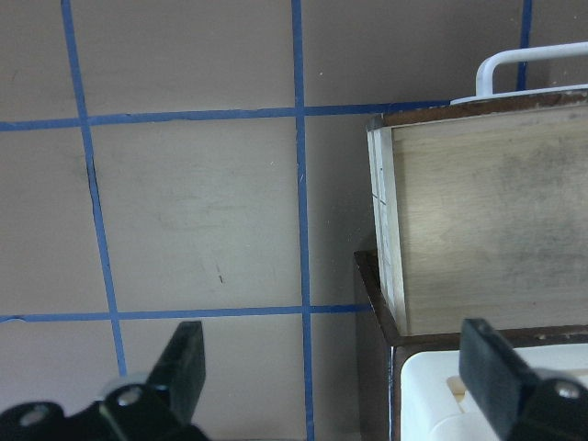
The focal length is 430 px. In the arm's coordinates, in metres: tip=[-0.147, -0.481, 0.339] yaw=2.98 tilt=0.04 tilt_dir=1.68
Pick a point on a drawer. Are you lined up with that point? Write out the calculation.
Drawer: at (479, 221)
Where the gripper would land: (314, 181)
Error right in the image ~ 0.139 m
Error up in the image ~ -0.019 m
Image right, in the arm's axes = (cos(yaw), sin(yaw)) = (cos(2.98), sin(2.98)) = (-0.987, 0.161)
Image up, in the arm's axes = (-sin(yaw), cos(yaw)) = (-0.161, -0.987)
Move = error right * image right + error up * image up = 0.139 * (-0.987, 0.161) + (-0.019) * (-0.161, -0.987) = (-0.134, 0.041) m
Goal = tip + move = (-0.147, -0.481) + (-0.134, 0.041) = (-0.281, -0.440) m
Distance to move = sqrt((-0.134)**2 + 0.041**2) = 0.140 m
Lined up (within 0.02 m)? 0.140 >= 0.02, so no
